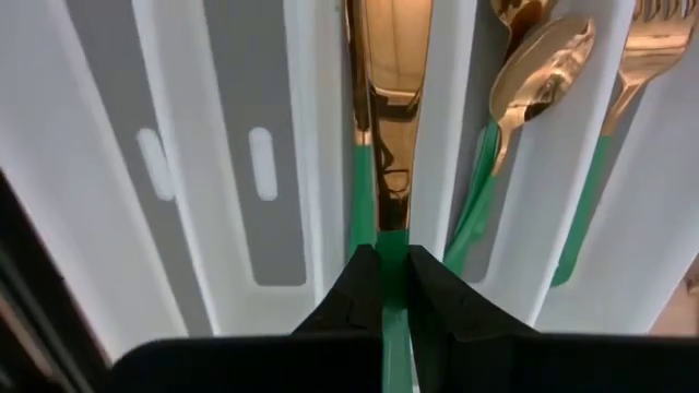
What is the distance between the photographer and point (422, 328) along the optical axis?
0.234ft

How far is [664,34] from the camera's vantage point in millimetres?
145

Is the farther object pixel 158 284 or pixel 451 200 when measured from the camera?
pixel 158 284

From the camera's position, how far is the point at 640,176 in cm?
18.2

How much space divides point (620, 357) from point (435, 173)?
0.154 m

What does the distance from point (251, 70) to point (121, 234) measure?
0.370 ft

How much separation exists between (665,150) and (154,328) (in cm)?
30.3

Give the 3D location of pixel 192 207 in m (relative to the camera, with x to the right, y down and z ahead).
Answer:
(-0.081, 0.005, 0.180)

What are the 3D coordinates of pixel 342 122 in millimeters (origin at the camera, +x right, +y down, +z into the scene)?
(-4, -37, 173)

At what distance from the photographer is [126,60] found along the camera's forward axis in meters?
0.159

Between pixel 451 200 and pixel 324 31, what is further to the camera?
pixel 451 200

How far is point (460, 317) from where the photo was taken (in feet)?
0.208

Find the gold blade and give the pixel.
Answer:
[384,98]

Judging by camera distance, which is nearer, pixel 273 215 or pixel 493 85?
pixel 493 85

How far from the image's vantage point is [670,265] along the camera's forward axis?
182 millimetres

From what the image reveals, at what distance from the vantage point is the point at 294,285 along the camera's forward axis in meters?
0.234

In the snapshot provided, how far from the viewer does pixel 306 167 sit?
0.624 feet
